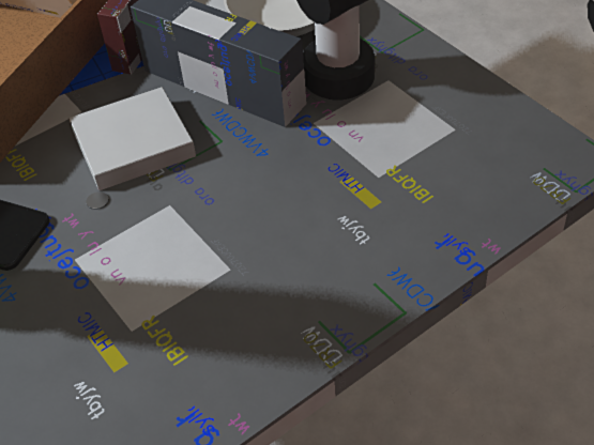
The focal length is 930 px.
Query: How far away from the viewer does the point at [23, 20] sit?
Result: The depth is 113.3 cm.
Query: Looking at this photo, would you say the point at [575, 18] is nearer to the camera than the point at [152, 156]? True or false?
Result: false
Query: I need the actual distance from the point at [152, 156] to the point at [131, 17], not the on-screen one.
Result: I get 18.7 cm.
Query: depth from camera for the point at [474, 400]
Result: Depth: 161.6 cm.
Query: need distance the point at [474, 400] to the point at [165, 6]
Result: Around 94.2 cm, point to point.
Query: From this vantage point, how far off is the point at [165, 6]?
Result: Estimated at 98.8 cm.
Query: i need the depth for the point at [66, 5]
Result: About 108.9 cm from the camera.
